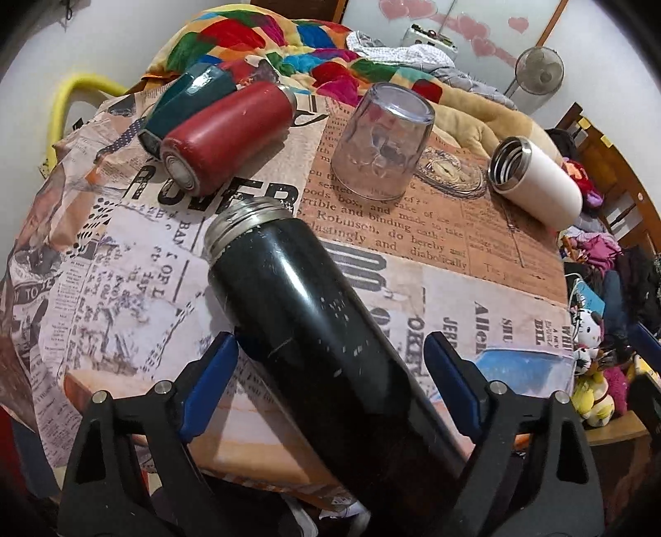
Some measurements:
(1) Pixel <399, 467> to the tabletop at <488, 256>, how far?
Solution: 21.0 centimeters
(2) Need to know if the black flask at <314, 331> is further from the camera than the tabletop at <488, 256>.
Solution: No
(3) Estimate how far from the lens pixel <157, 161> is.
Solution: 18.9 centimeters
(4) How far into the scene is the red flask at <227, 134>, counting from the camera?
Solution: 15.3 centimeters
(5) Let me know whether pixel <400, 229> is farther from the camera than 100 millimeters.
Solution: Yes
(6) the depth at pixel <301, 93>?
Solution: 40.2 centimeters
